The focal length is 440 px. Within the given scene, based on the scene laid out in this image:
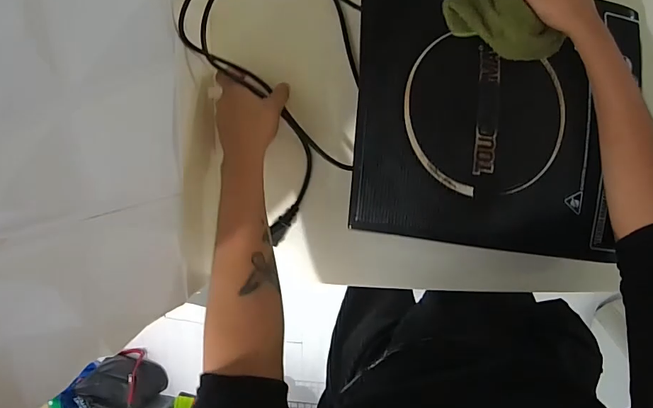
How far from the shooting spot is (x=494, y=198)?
0.42 metres

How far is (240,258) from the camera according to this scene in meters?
0.39

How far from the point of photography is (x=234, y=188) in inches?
16.69

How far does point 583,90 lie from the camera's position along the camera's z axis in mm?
376

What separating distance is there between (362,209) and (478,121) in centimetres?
15.0

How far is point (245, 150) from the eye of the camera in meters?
0.43

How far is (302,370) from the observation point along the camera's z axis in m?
1.52

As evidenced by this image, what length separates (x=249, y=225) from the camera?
0.41 m

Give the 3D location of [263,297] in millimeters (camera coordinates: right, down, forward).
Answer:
(-57, 86, 393)

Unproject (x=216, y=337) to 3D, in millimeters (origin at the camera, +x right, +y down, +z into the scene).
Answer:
(-96, 119, 367)

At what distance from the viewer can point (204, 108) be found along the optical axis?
50.5cm

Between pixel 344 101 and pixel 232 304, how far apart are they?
27.3cm

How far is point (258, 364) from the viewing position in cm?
37.2

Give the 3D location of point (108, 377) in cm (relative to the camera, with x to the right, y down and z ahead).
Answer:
(-88.1, 73.5, 155.1)
